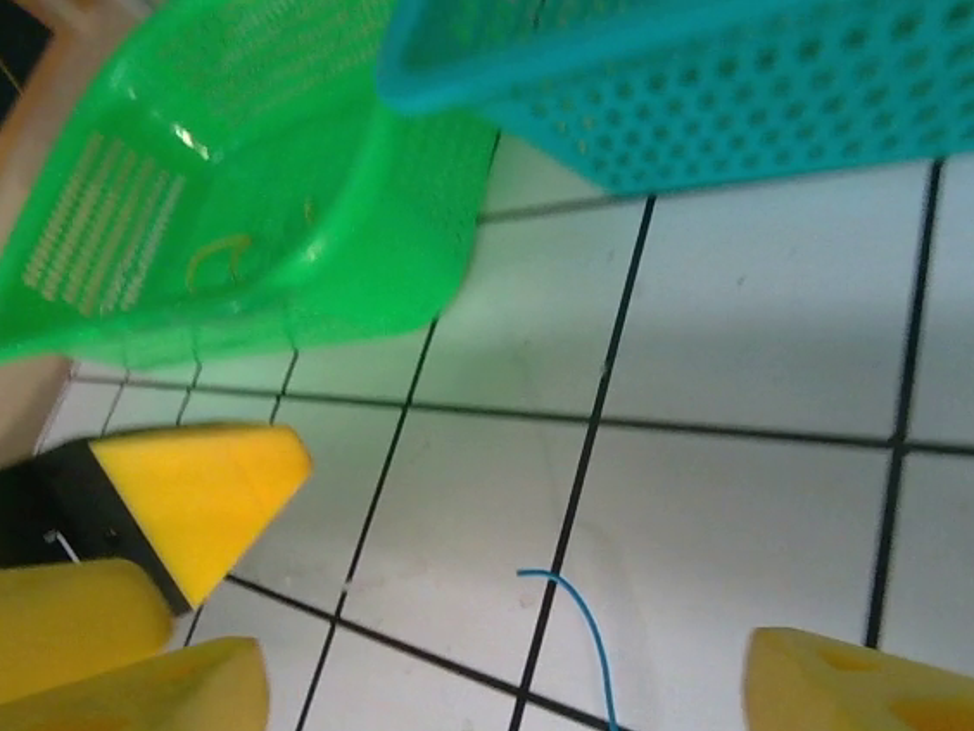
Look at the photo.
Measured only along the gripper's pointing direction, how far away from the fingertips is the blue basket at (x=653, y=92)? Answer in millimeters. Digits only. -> 156
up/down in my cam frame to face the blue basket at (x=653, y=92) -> up
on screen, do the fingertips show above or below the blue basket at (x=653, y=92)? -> below
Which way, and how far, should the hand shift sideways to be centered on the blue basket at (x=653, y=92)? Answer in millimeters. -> right 47
